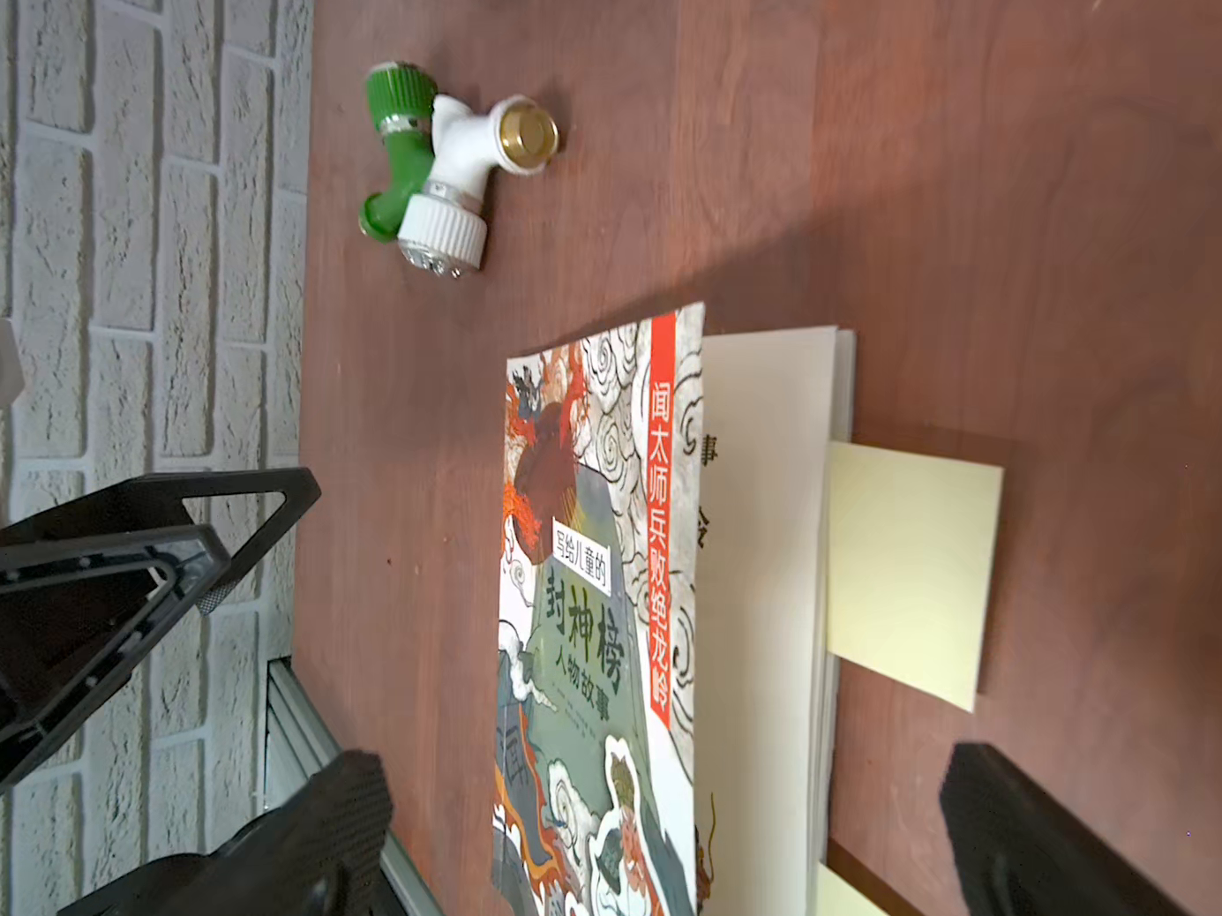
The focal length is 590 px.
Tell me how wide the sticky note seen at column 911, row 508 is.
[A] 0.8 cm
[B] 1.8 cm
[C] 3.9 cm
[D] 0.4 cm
[C] 3.9 cm
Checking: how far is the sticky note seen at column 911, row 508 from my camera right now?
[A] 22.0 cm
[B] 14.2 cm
[B] 14.2 cm
